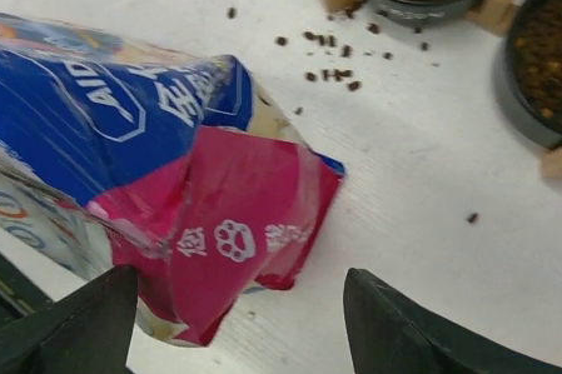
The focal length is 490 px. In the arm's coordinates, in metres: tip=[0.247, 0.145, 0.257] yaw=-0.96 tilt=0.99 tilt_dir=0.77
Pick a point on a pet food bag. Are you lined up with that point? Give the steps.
Pet food bag: at (112, 149)
Spot straight below the gripper: (319, 272)
Offset right in the image ≈ -0.034 m
Offset up in the image ≈ 0.036 m
Image right, in the arm's axes = (cos(yaw), sin(yaw)) = (cos(-0.96), sin(-0.96)) = (0.574, -0.819)
Image up, in the arm's axes = (-sin(yaw), cos(yaw)) = (0.819, 0.574)
Move = offset right × image right + offset up × image up = -0.034 × (0.574, -0.819) + 0.036 × (0.819, 0.574) = (0.010, 0.049) m
New position = tip + move = (0.247, 0.145) + (0.010, 0.049) = (0.257, 0.194) m
Distance to move = √(0.010² + 0.049²) = 0.050 m
Lined up (within 0.02 m)? 0.050 ≥ 0.02, so no
